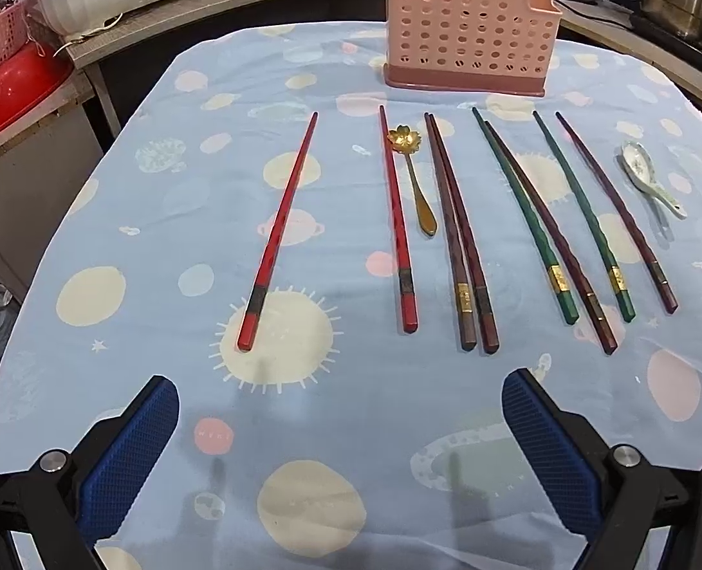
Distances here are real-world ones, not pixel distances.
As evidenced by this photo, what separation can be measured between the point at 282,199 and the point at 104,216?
152 mm

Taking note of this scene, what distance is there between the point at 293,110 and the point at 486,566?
1.263 feet

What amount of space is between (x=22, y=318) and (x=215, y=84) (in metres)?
0.33

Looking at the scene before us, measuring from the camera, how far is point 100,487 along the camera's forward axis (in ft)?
0.20

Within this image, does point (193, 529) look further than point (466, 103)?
No

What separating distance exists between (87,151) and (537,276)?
70.3cm

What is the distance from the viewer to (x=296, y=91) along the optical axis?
37.5cm

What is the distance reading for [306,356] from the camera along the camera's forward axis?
0.676 ft

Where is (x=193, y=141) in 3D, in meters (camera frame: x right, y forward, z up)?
(-0.148, 0.335, 0.134)

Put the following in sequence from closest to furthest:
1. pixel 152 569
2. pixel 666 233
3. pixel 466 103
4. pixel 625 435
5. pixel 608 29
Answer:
pixel 152 569, pixel 625 435, pixel 666 233, pixel 466 103, pixel 608 29

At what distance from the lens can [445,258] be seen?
0.25m

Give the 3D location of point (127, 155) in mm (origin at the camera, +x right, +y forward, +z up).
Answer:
(-218, 327, 124)

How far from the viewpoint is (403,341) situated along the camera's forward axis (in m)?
0.21

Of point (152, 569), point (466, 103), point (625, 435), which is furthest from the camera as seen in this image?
point (466, 103)

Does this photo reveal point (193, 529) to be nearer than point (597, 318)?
Yes

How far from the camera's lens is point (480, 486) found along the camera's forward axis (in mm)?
161

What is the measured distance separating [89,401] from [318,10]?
0.86 m

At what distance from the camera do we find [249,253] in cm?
25.2

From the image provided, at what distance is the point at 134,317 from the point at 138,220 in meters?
0.09

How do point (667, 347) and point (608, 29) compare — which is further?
point (608, 29)

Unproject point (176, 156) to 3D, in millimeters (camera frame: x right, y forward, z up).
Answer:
(-158, 321, 115)

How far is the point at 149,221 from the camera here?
27.2 centimetres

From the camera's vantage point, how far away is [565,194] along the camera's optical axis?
0.28 metres
